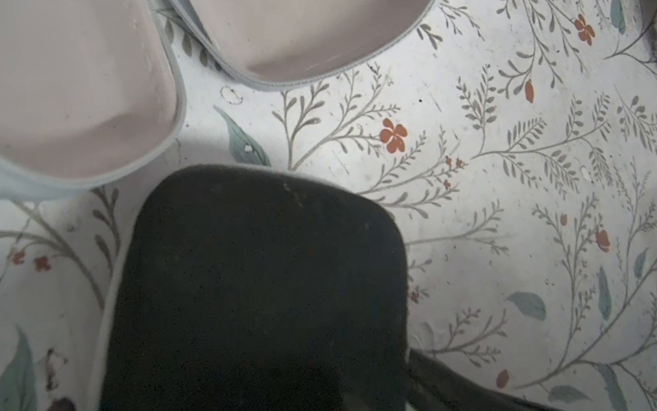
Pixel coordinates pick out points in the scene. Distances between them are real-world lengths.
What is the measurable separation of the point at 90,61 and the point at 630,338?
257 millimetres

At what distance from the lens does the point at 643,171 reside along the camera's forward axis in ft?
0.920

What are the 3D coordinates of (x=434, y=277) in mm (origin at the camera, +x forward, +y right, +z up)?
(174, 35, -24)

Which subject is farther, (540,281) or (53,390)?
(540,281)

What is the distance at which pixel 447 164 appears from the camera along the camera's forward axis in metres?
0.187

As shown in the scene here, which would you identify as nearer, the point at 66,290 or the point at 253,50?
the point at 66,290

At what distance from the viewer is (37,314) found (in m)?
0.089

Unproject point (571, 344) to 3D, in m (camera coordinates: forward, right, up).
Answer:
(0.217, 0.095, -0.053)

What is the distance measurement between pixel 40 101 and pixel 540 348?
0.201 metres

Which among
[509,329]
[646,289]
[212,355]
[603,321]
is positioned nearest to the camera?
[212,355]

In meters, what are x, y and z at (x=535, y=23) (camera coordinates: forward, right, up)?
(0.242, 0.097, 0.085)

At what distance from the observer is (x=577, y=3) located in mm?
269

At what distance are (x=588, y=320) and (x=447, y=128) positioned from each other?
0.104 meters

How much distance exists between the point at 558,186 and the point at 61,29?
0.217m

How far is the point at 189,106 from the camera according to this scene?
0.387 feet

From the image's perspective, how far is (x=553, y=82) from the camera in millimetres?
243

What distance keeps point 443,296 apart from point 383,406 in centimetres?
8.1

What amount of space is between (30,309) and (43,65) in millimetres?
55

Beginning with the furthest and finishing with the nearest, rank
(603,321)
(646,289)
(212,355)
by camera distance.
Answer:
(646,289)
(603,321)
(212,355)

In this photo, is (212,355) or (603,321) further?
(603,321)

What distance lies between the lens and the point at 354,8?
0.147 m

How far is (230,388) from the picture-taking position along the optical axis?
85mm

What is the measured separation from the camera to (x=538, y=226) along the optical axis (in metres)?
0.217
